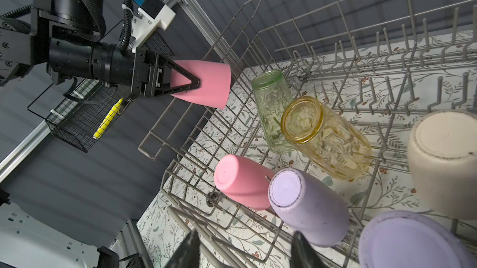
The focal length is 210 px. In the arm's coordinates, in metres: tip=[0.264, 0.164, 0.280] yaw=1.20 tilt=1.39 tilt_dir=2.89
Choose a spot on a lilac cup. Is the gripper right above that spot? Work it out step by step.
Lilac cup: at (412, 260)
Going straight down, the gripper lands: below the picture
Gap right in the picture ~ 0.063 m
Gap up in the picture ~ 0.008 m
Picture right, in the arm's axes = (cos(yaw), sin(yaw)) = (cos(1.20), sin(1.20)) = (0.362, 0.932)
Picture up, in the arm's axes = (-sin(yaw), cos(yaw)) = (-0.932, 0.362)
Move = gap right * picture right + gap up * picture up = 0.063 * (0.362, 0.932) + 0.008 * (-0.932, 0.362) = (0.015, 0.062) m
Target = tip + move = (0.264, 0.164) + (0.015, 0.062) = (0.279, 0.226) m
Distance to move = sqrt(0.015**2 + 0.062**2) = 0.064 m
Lined up (within 0.02 m)? 0.064 >= 0.02, so no
